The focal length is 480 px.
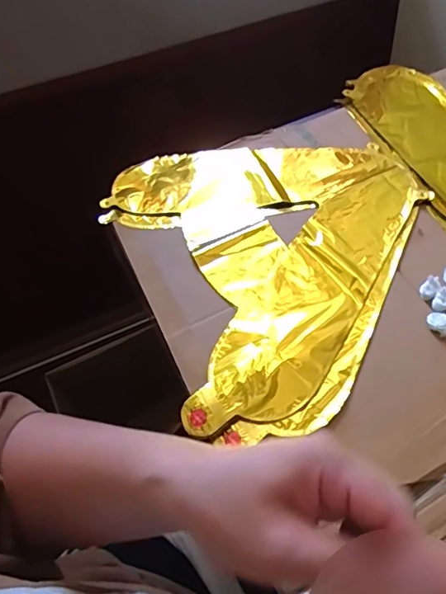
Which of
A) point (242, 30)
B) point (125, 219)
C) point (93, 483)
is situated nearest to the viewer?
point (93, 483)

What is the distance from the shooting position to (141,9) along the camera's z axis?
88.3 centimetres

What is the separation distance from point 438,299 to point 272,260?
17.9 cm

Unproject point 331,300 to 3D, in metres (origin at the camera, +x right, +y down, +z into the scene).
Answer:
(0.113, 0.003, 0.490)

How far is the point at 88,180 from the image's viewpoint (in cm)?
112.0

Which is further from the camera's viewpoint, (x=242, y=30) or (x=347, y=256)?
(x=242, y=30)

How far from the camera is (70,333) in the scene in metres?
1.46

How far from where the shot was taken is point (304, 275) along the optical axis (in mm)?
513

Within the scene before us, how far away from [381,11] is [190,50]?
0.42 meters

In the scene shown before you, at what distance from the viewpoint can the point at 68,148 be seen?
102.8 centimetres

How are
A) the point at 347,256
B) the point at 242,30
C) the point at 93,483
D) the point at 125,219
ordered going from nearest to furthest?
the point at 93,483 → the point at 347,256 → the point at 125,219 → the point at 242,30

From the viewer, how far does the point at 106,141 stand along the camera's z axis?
3.422ft

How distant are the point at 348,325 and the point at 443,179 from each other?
25.3 cm

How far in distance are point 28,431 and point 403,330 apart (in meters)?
0.34

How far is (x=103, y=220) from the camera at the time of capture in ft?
2.02

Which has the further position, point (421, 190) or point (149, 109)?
point (149, 109)

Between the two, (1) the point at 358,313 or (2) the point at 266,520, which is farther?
(1) the point at 358,313

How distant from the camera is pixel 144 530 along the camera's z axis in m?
0.30

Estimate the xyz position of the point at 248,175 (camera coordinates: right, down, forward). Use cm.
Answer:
(3.4, -15.9, 61.4)

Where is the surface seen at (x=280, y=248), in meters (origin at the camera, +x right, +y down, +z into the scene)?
(0.066, -0.056, 0.536)

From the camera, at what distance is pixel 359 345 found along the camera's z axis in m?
0.46

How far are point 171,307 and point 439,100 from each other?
1.715 ft

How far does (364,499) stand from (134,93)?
36.75 inches
